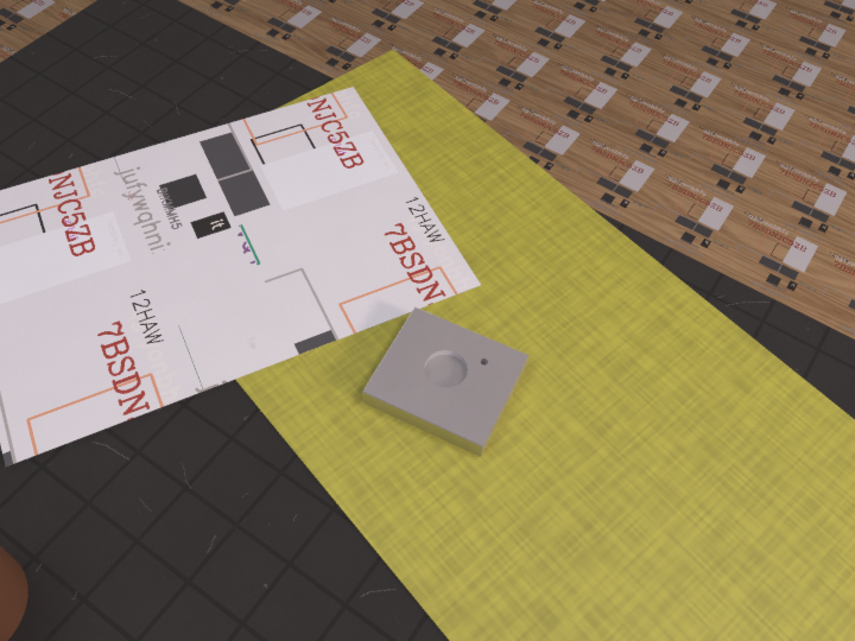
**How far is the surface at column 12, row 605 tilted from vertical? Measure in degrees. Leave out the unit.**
1

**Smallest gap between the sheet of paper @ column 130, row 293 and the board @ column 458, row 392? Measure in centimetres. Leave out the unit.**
0.6

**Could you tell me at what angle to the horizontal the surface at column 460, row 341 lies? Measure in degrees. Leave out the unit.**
0

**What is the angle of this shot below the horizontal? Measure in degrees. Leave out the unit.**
56

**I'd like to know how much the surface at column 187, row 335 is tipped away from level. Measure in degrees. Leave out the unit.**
0

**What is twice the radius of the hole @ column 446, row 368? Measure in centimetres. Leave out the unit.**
2.5

